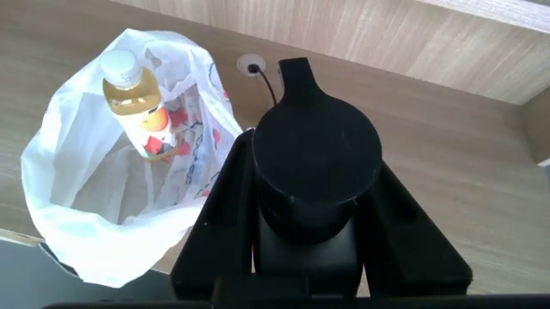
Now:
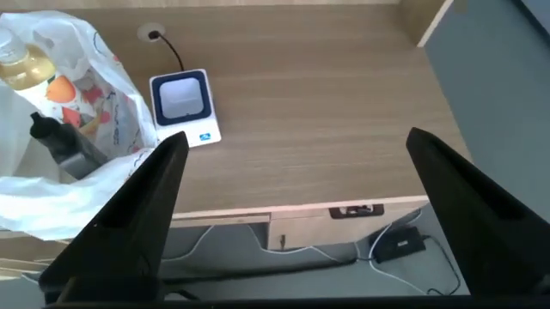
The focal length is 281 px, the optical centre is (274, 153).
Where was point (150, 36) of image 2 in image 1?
[250, 69]
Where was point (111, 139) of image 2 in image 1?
[183, 176]
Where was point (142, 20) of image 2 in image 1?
[245, 49]
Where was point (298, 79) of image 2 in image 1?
[395, 164]
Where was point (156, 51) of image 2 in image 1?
[253, 88]
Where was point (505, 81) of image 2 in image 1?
out of view
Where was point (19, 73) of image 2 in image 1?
[125, 99]
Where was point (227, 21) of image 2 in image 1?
[331, 74]
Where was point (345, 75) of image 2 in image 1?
[448, 176]
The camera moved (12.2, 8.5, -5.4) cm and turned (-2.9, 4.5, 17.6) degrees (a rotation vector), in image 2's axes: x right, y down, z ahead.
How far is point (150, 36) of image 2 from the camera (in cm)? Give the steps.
Match in image 1: (250, 69)
Lens distortion: small
Without the rotation = (250, 69) rotated by (2.9, -4.5, -17.6) degrees = (200, 67)
Shift in x = 200 − 150 = 50 px
Pixels from centre = 200 − 274 = -74 px
Depth = (focal length × move right − pixels from centre × move ahead) ÷ shift = (281 × 12.2 − (-74) × (-5.4)) ÷ 50 = (3428.2 − 399.6) ÷ 50 = 3028.6 ÷ 50 = 60.6 cm
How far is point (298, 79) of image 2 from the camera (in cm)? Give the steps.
Match in image 1: (395, 164)
Lens distortion: small
Without the rotation = (395, 164) rotated by (2.9, -4.5, -17.6) degrees = (366, 117)
Shift in x = 366 − 298 = 68 px
Pixels from centre = 366 − 274 = 92 px
Depth = (focal length × move right − pixels from centre × move ahead) ÷ shift = (281 × 12.2 − 92 × (-5.4)) ÷ 68 = (3428.2 − (-496.8)) ÷ 68 = 3925 ÷ 68 = 57.7 cm
